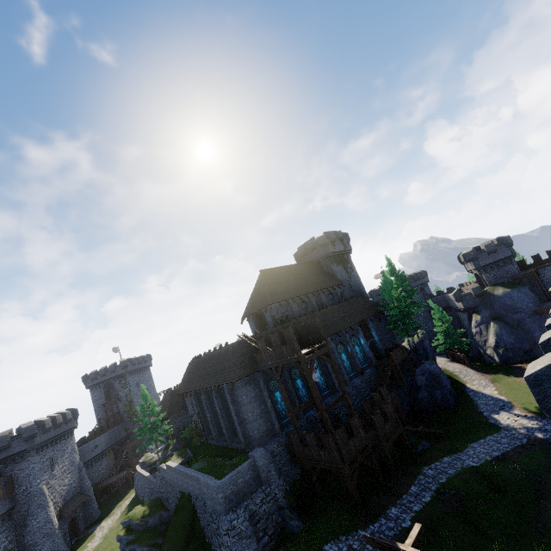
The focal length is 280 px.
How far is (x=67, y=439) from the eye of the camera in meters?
43.8

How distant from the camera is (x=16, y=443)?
3616 centimetres

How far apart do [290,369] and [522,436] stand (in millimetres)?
21441

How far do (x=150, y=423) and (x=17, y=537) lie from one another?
21.2m

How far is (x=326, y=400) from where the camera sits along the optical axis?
2920 cm

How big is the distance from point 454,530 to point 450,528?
0.19 m

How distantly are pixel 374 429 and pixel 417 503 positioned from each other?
282 inches

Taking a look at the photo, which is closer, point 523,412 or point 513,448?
point 513,448

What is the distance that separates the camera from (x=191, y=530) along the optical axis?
23438mm

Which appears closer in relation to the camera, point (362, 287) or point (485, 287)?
point (362, 287)

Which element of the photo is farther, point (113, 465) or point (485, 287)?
point (113, 465)

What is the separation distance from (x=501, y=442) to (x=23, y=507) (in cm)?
5509

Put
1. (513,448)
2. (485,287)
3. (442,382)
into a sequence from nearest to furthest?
(513,448), (442,382), (485,287)

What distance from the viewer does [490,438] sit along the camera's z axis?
2570 cm

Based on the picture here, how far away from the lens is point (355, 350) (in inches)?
1390

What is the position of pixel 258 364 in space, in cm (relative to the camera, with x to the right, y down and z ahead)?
(-152, 806, 2492)

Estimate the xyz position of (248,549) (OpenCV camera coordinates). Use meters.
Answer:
(-1.79, 18.09, 18.17)

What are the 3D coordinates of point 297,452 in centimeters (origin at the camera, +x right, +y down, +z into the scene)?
(183, 1471, 2291)

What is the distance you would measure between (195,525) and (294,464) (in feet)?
31.5

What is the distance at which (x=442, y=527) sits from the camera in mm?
16812

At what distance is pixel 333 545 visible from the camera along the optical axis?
55.5 ft

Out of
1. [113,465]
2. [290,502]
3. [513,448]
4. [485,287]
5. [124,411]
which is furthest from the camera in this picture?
[124,411]

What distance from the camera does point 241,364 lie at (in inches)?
1005
